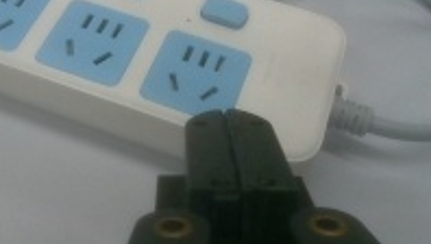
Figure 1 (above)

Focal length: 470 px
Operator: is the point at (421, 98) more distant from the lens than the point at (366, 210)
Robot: Yes.
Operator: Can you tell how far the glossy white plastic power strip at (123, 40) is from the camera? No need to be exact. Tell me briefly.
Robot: Estimated at 18 cm.
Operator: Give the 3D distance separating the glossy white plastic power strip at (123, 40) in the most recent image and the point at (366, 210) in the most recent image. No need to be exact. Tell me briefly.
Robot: It comes to 12 cm.
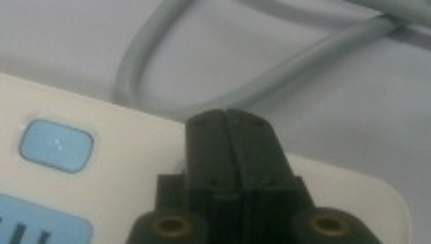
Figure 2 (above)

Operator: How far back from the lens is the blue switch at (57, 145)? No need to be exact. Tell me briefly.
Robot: The camera is 12 cm from the blue switch at (57, 145).
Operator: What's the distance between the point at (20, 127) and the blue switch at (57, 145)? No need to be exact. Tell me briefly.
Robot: roughly 1 cm
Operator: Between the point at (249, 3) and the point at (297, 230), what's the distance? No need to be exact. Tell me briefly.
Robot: Around 12 cm.
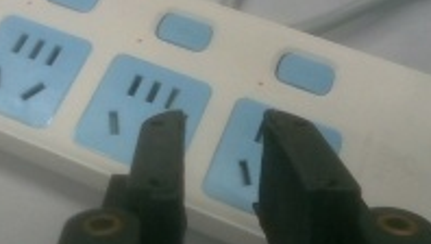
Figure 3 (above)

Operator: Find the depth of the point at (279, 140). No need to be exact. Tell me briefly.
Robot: Roughly 9 cm.
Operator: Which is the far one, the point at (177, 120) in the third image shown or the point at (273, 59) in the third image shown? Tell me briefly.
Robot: The point at (273, 59) in the third image shown lies farther out.
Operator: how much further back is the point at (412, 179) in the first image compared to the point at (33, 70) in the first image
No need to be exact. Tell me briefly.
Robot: 3 cm more distance.
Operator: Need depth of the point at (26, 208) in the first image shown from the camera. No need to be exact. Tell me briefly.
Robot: 17 cm from the camera.
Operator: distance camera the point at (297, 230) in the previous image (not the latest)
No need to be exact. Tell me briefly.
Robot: It's 7 cm away.
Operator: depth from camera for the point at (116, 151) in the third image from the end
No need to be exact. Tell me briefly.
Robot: Approximately 19 cm.
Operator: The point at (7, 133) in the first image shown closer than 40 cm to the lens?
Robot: Yes.
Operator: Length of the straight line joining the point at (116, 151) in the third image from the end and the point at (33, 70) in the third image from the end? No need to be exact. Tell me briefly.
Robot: They're about 5 cm apart.
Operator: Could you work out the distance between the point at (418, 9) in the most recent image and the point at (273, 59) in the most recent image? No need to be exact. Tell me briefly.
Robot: It comes to 9 cm.
